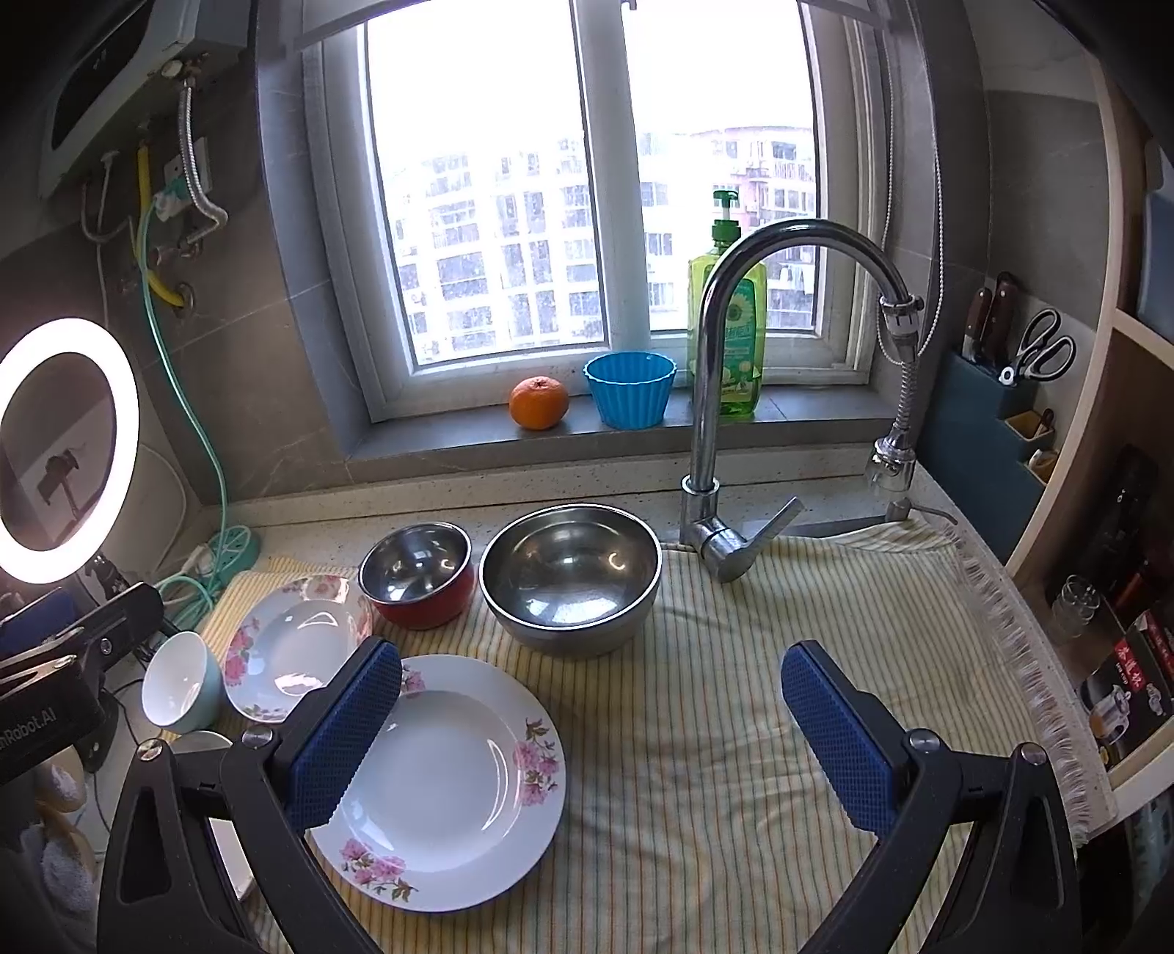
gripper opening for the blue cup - 3.7 in.
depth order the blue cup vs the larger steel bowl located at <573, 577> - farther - The blue cup.
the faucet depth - 14.1 in.
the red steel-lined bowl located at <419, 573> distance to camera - 16.6 in.
